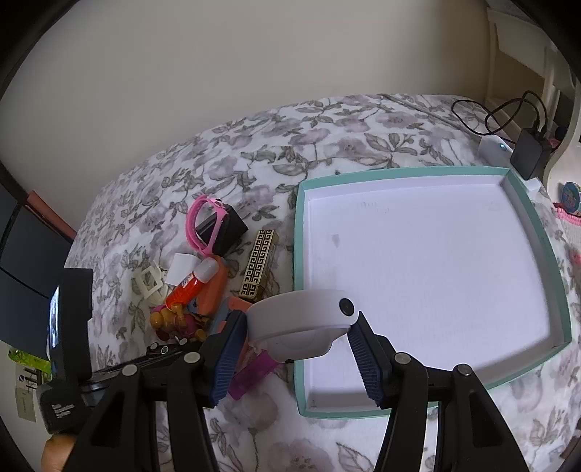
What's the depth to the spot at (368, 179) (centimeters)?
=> 23.5 centimeters
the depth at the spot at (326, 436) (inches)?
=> 5.8 inches
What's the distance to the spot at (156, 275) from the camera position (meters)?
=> 0.260 meters
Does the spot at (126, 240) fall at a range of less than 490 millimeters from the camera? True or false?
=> True
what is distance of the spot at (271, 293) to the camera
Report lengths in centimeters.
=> 22.8 centimeters
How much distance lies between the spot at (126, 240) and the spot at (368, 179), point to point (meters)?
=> 0.438 meters
